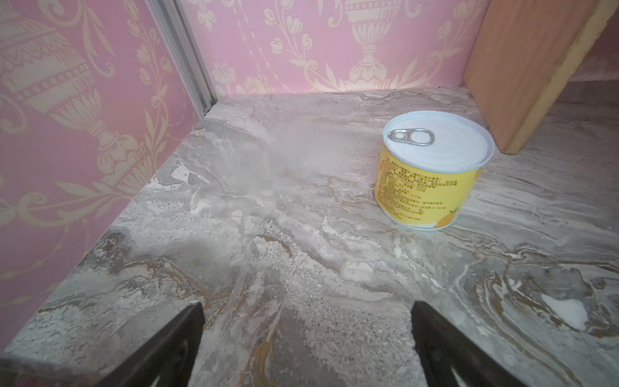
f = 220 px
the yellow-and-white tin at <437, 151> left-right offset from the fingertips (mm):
94 right
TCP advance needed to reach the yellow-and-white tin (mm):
90
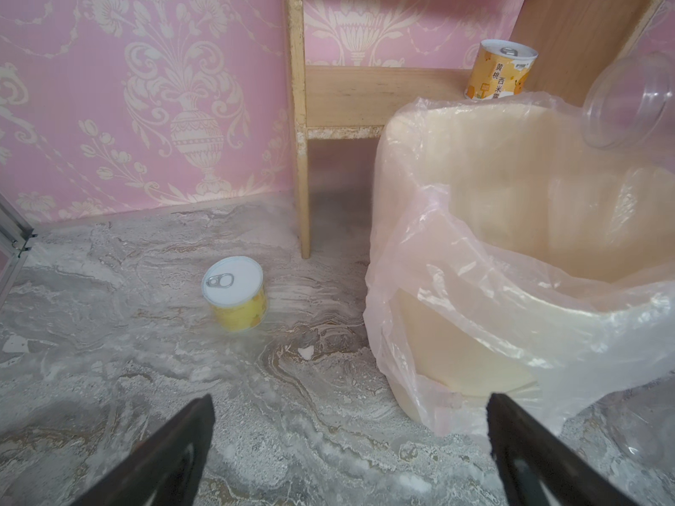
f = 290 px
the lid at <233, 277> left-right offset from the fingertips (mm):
151 left
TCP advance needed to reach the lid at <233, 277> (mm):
251
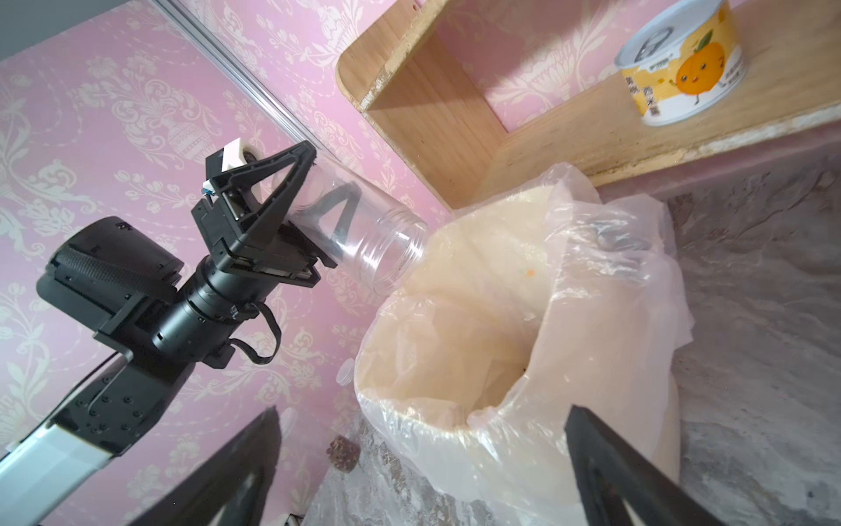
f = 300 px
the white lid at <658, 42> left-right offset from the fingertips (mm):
194 right
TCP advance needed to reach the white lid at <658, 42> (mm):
231
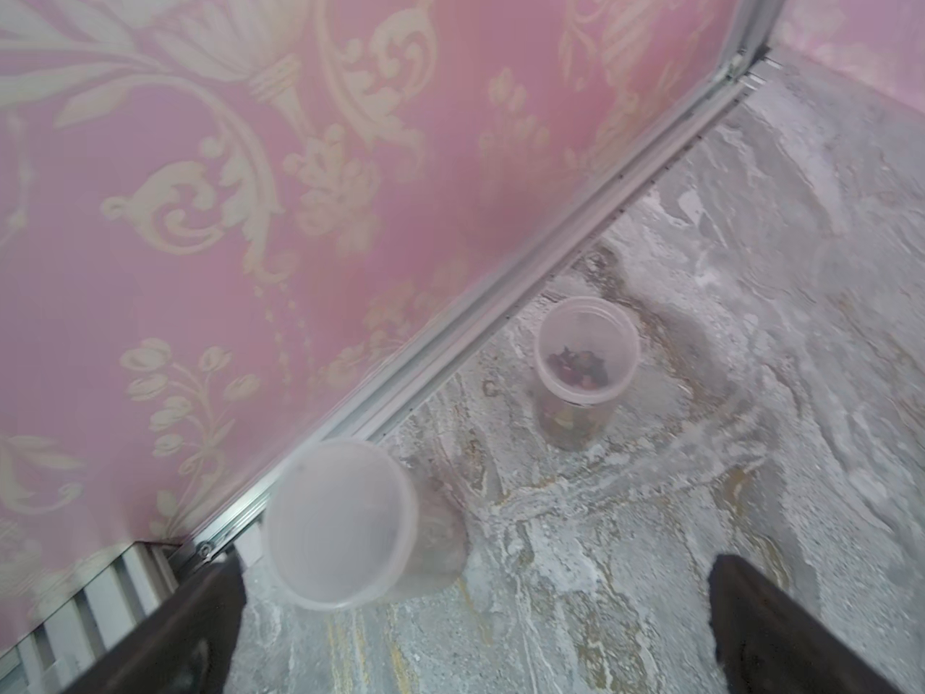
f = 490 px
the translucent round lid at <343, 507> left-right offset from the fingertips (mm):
48 left
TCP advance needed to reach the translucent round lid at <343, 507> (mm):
65
